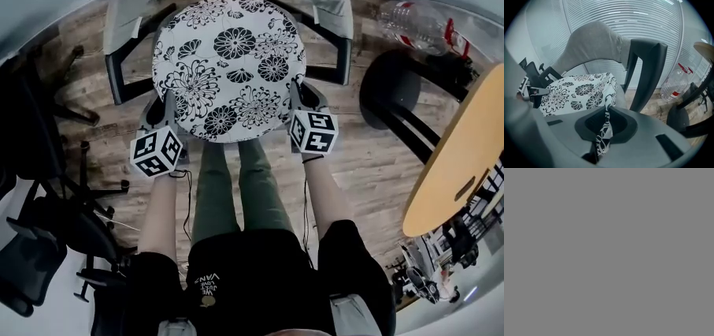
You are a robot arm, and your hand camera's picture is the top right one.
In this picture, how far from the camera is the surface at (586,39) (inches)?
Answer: approx. 9.4 inches
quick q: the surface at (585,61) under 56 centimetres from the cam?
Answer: yes
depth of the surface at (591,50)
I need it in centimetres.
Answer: approx. 28.0 centimetres
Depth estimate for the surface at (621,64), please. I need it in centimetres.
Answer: approx. 21.2 centimetres
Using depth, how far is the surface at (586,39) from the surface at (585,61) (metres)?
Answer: approx. 0.153 metres
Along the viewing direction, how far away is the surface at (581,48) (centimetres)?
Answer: approx. 27.2 centimetres
